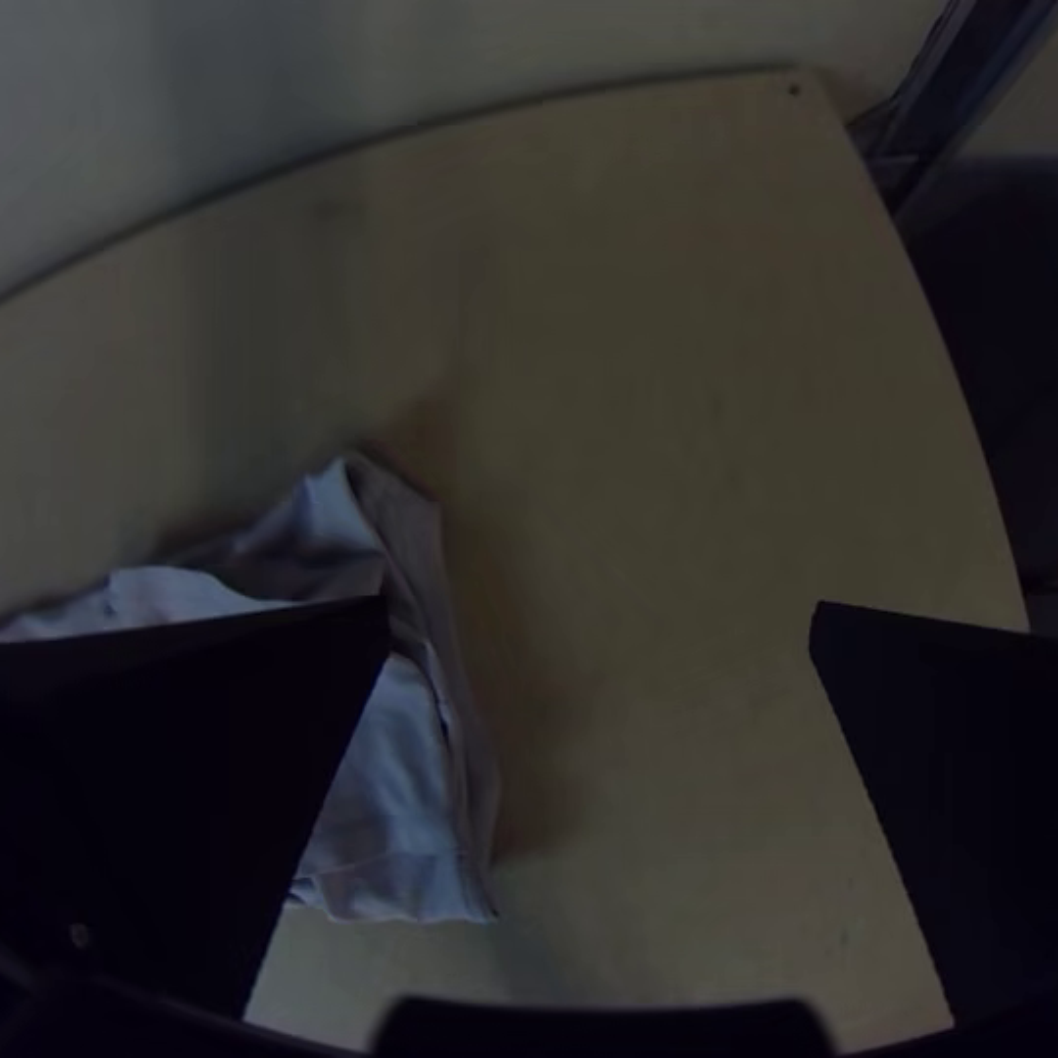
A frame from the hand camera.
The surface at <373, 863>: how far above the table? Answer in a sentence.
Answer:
It's 0.7 inches up.
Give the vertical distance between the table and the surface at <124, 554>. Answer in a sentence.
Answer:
It's 0.0 inches up.
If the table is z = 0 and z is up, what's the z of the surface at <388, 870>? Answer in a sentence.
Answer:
It's 0.7 inches up.
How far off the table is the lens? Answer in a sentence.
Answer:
It's 12.5 inches up.
